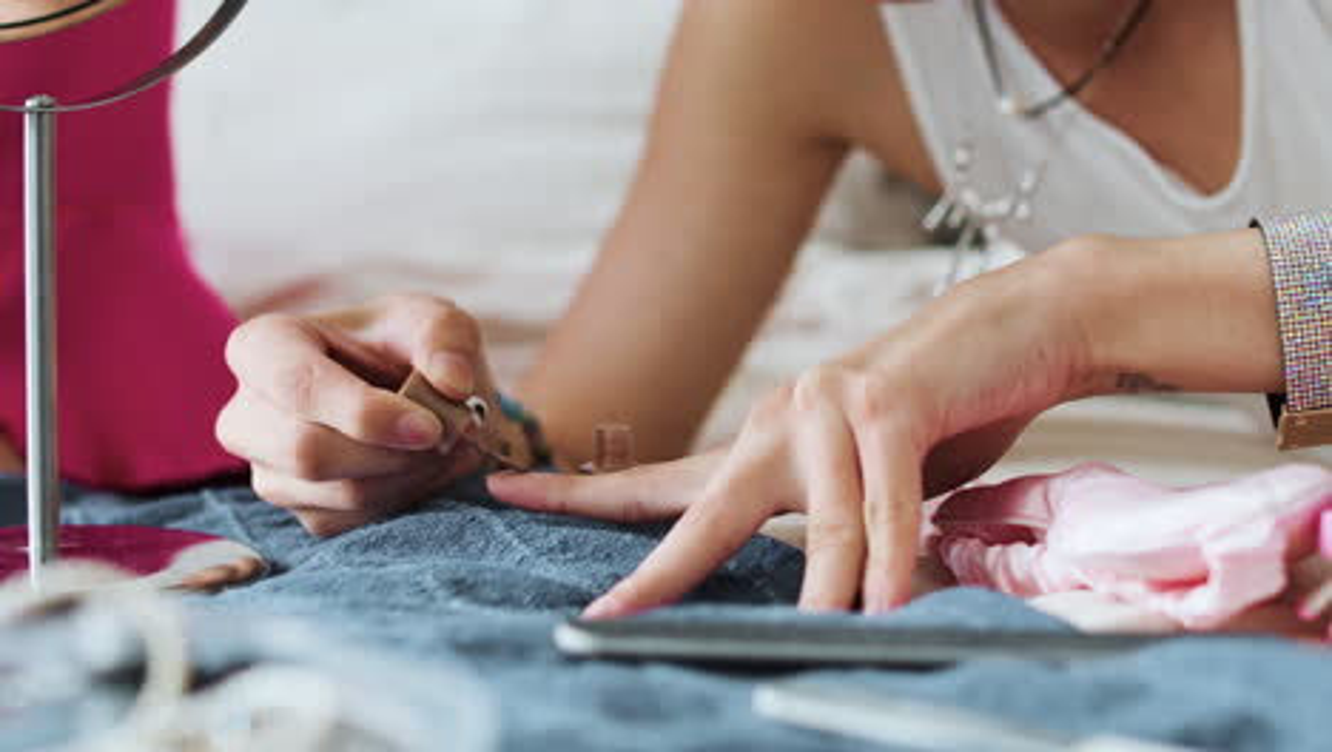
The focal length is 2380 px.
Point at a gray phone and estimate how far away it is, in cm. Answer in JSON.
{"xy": [823, 645], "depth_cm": 56.0}
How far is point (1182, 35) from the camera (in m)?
1.027
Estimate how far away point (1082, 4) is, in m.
1.038
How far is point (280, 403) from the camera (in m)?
0.771
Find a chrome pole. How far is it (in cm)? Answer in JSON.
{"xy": [41, 331], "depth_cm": 71.8}
